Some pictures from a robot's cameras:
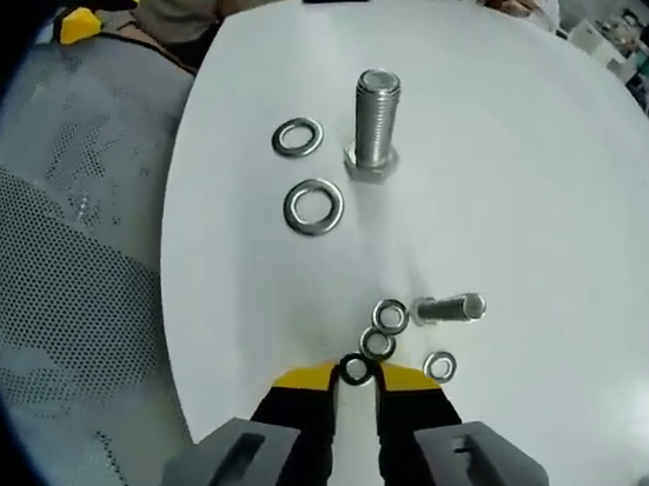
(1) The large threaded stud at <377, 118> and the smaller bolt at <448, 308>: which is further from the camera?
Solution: the large threaded stud
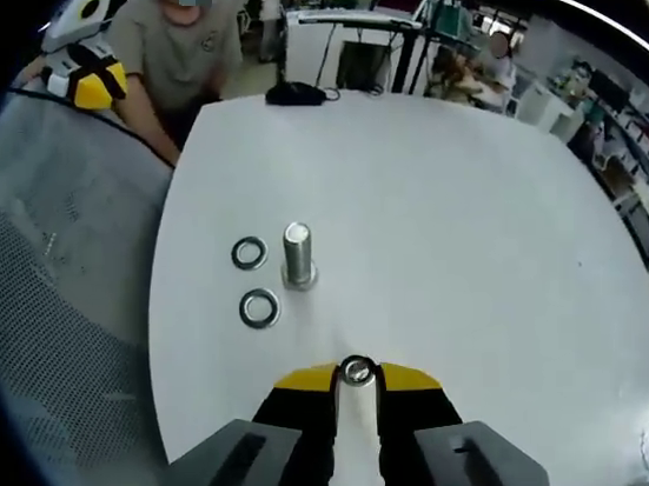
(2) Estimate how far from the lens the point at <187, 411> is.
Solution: 0.149 metres
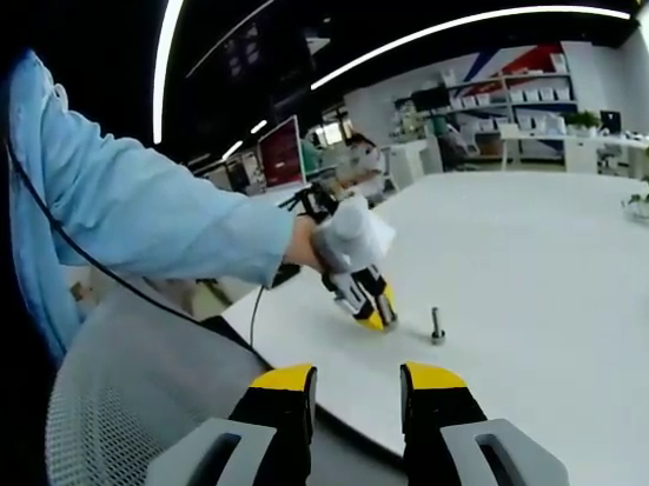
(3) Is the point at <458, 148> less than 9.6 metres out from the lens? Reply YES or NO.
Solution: YES
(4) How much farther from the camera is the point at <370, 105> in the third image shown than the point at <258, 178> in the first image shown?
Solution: 5.334 metres
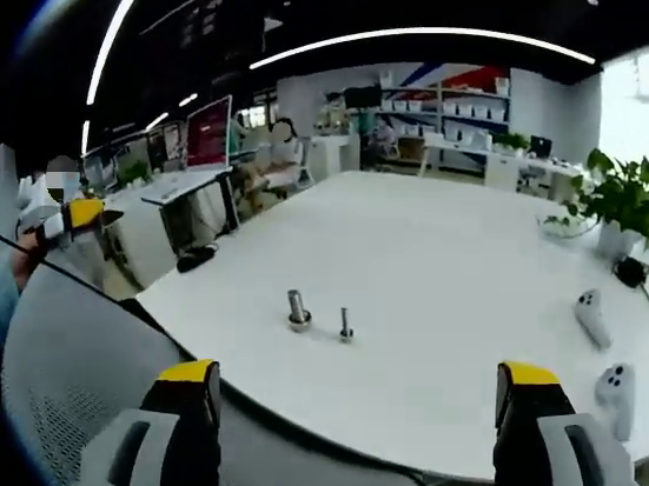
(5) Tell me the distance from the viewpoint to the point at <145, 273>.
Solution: 1.937 metres
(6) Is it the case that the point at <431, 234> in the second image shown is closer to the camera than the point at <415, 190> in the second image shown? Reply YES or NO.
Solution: YES
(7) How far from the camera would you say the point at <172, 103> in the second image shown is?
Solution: 0.633 metres
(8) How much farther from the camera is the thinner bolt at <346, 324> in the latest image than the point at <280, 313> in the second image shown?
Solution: 0.134 metres
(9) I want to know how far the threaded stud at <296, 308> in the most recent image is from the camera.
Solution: 0.370 metres
